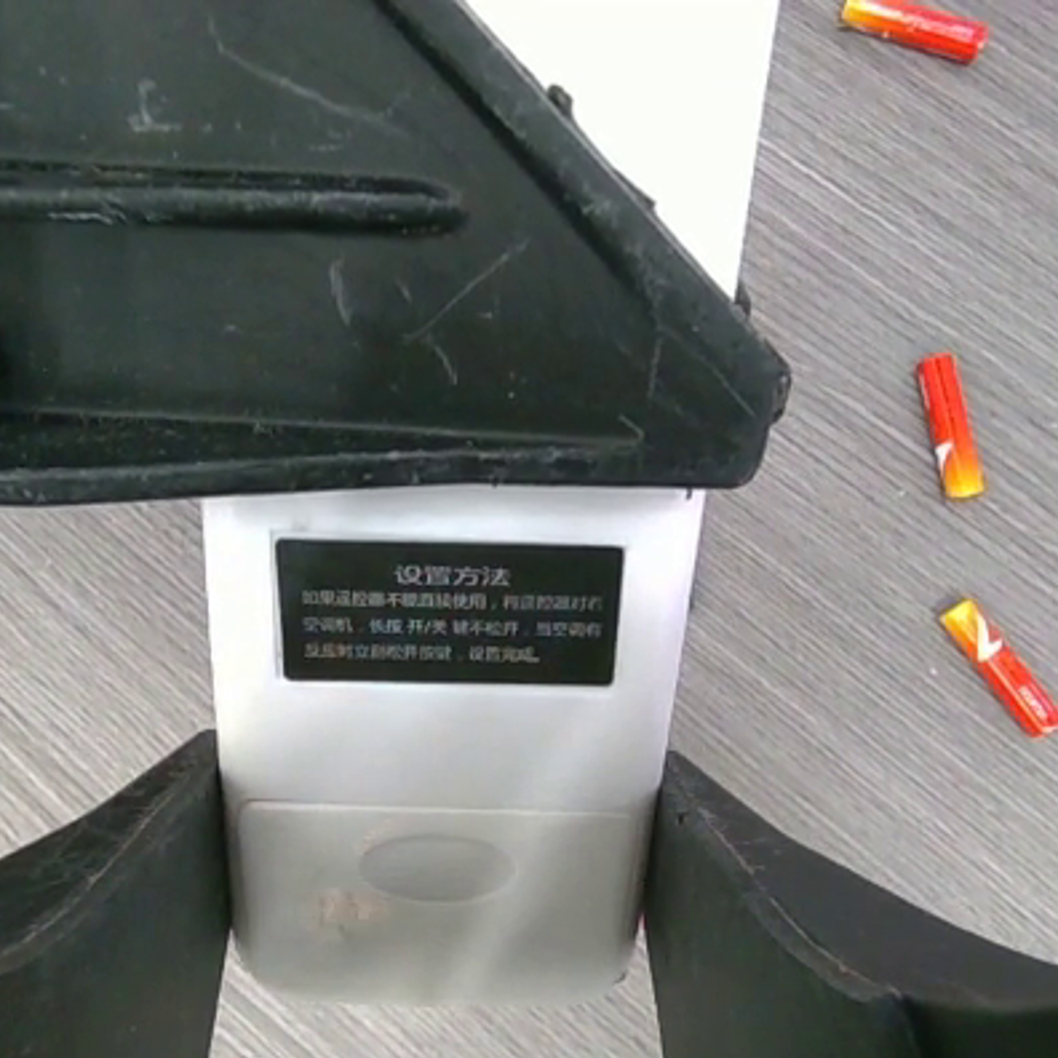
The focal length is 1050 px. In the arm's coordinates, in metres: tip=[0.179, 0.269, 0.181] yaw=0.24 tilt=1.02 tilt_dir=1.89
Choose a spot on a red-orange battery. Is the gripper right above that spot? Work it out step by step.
Red-orange battery: pixel (939, 372)
Where the gripper would land: (438, 766)
Error right in the picture ≈ 0.122 m
Error up in the picture ≈ 0.117 m
Picture right, in the arm's axes = (cos(yaw), sin(yaw)) = (cos(0.24), sin(0.24)) = (0.971, 0.238)
Picture up, in the arm's axes = (-sin(yaw), cos(yaw)) = (-0.238, 0.971)
Move = error right × picture right + error up × picture up = 0.122 × (0.971, 0.238) + 0.117 × (-0.238, 0.971) = (0.091, 0.143) m
Goal = tip + move = (0.179, 0.269) + (0.091, 0.143) = (0.270, 0.412) m
Distance to move = √(0.091² + 0.143²) = 0.169 m
Lined up (within 0.02 m)? 0.169 ≥ 0.02, so no
